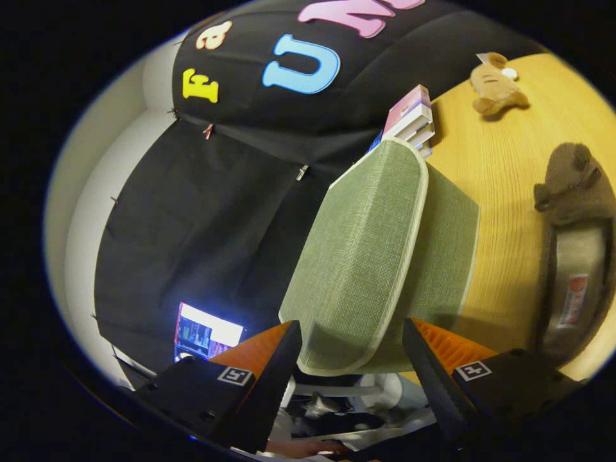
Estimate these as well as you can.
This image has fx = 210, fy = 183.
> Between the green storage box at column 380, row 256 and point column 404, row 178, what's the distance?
It comes to 8.9 centimetres.
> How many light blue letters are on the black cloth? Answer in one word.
One
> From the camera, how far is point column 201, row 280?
Maybe 97.0 centimetres.
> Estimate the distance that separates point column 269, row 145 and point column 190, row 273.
roughly 87.6 centimetres
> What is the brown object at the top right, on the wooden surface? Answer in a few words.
A brown plush toy.
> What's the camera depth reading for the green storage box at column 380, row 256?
Its depth is about 15.7 centimetres.
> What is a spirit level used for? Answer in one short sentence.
It is used to check whether a surface is perfectly horizontal or vertical.
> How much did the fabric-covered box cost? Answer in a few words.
Can't tell from the photo.
